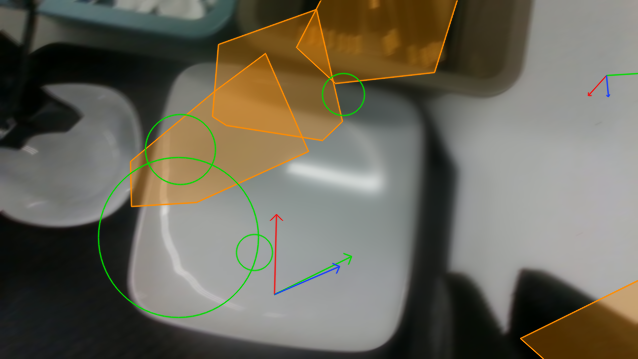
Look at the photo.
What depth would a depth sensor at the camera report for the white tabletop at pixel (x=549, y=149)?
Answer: The depth of the white tabletop at pixel (x=549, y=149) is 43.9 centimetres.
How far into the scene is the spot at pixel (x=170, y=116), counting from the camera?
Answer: As far as I can tell, the spot at pixel (x=170, y=116) is 40.0 centimetres from the camera.
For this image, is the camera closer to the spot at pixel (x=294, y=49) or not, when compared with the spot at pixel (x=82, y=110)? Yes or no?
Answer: yes
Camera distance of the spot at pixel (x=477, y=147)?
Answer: From the lens, the spot at pixel (x=477, y=147) is about 43.7 centimetres away.
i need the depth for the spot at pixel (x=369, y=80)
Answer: The spot at pixel (x=369, y=80) appears at a camera distance of 42.1 centimetres.
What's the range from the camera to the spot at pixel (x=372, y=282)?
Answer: In camera coordinates, the spot at pixel (x=372, y=282) has a depth of 38.4 centimetres.
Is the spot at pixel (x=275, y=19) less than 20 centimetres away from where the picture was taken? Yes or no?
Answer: no
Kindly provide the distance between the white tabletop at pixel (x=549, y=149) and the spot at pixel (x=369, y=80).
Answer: A straight line from the white tabletop at pixel (x=549, y=149) to the spot at pixel (x=369, y=80) would be 18.6 centimetres long.
